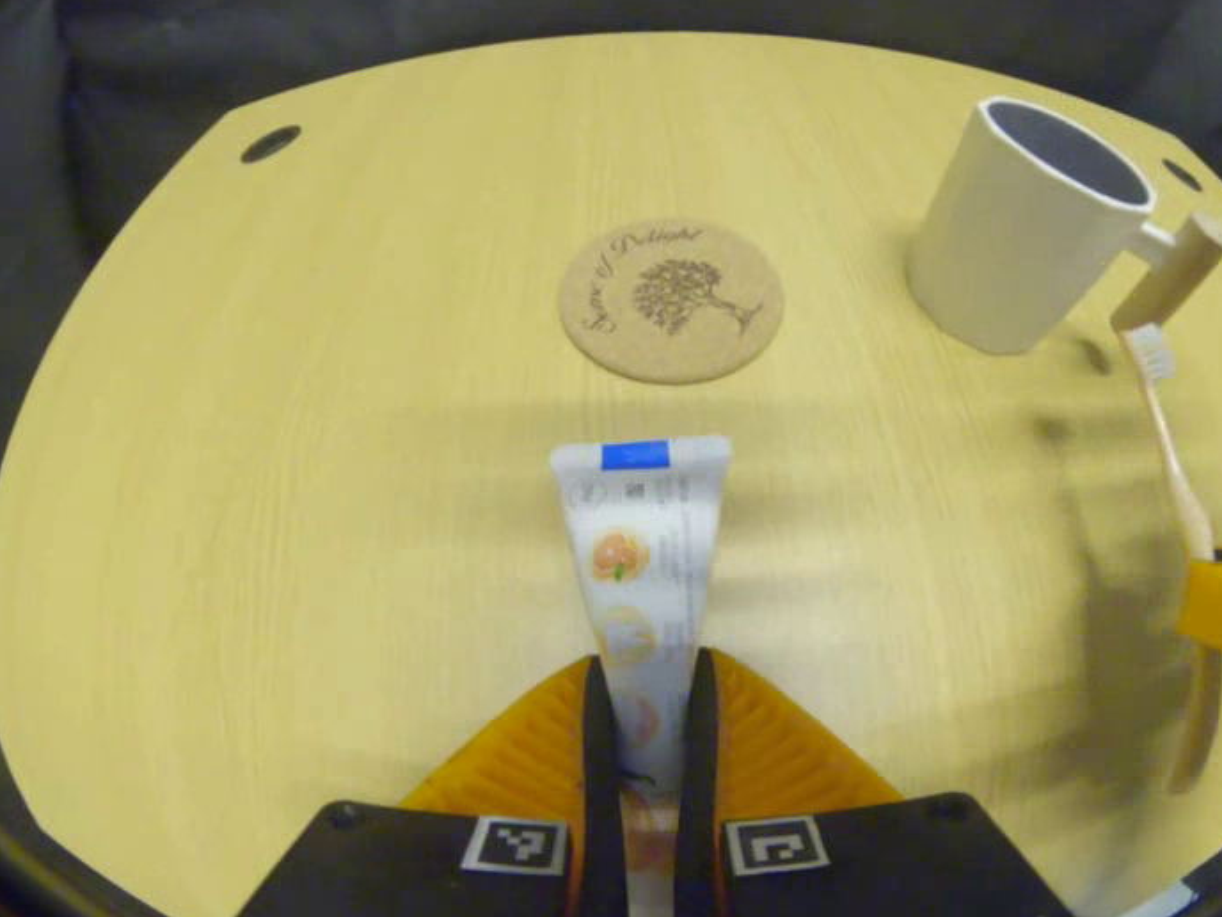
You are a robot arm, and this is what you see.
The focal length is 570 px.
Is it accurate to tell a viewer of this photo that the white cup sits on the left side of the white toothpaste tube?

No.

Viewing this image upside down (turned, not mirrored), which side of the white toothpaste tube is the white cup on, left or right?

Left.

